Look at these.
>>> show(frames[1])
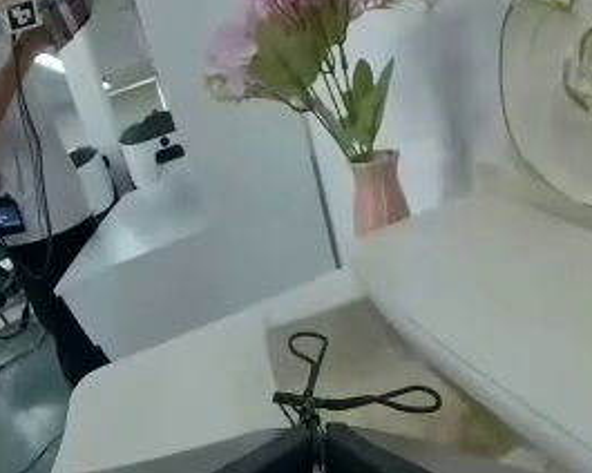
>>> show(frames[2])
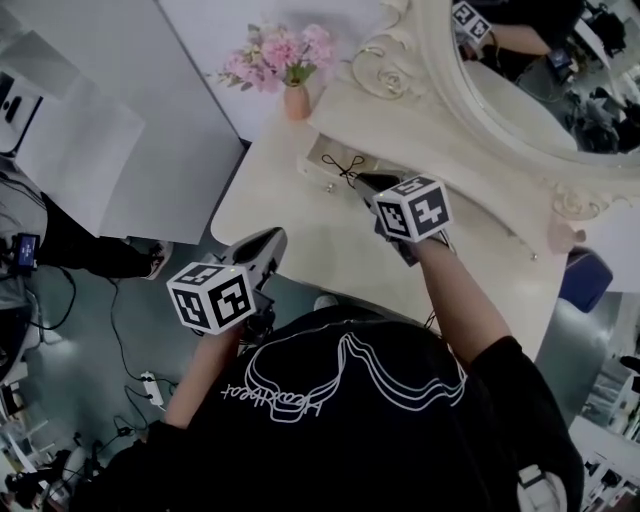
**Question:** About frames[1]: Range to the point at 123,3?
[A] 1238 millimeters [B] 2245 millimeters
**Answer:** B

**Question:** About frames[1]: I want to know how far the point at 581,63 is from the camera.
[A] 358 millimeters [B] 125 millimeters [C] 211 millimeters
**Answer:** B

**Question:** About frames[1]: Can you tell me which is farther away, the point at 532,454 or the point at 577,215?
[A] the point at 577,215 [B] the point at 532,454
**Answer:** A

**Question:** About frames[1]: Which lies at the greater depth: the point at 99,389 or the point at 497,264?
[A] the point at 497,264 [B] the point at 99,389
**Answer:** B

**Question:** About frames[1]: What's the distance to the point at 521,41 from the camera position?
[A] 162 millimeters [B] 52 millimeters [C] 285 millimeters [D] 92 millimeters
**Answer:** A

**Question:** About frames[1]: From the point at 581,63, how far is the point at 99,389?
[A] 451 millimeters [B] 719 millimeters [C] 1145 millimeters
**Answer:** A

